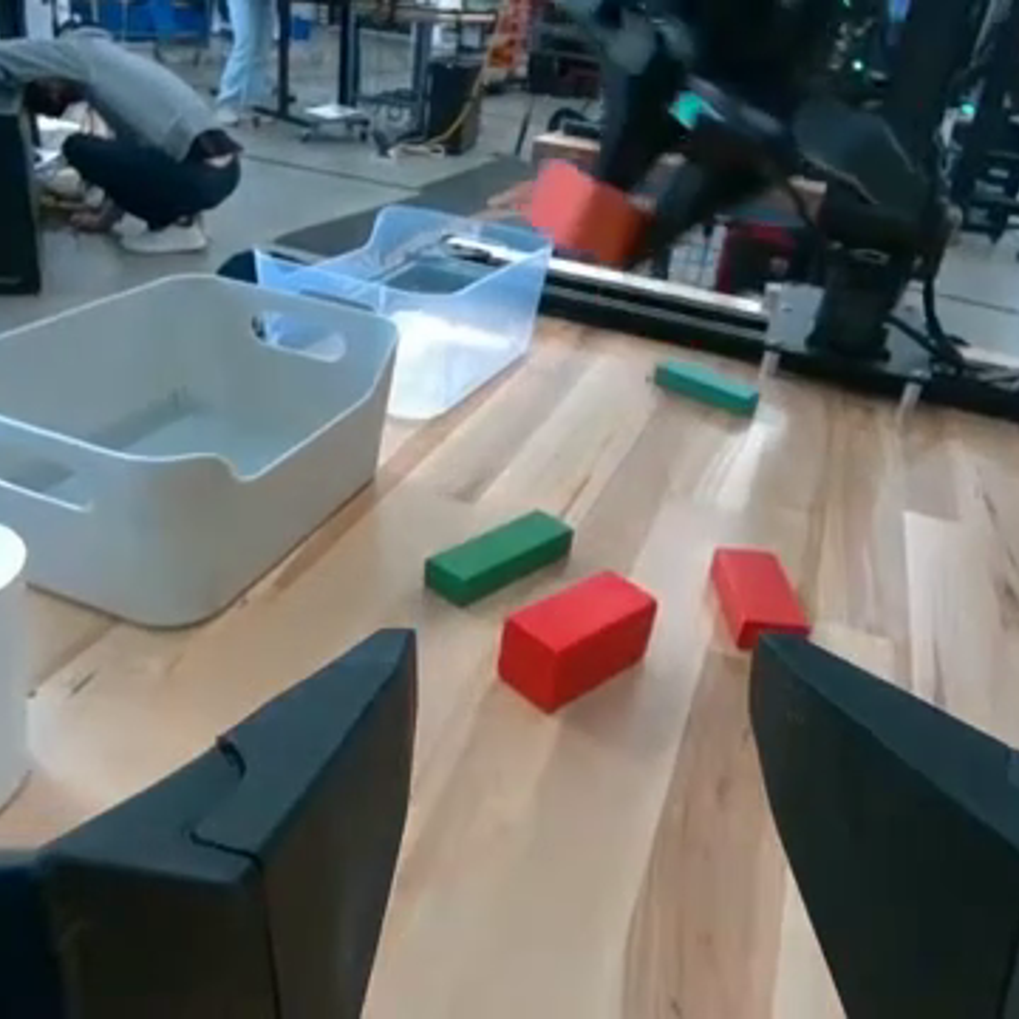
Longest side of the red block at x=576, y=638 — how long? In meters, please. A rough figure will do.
Best guess, 0.07 m.
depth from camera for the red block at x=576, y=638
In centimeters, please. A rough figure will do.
34 cm.
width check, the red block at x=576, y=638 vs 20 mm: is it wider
Yes.
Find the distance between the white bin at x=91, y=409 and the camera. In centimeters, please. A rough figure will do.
45 cm.
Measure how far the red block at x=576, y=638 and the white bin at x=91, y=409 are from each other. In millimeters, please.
About 276 mm apart.
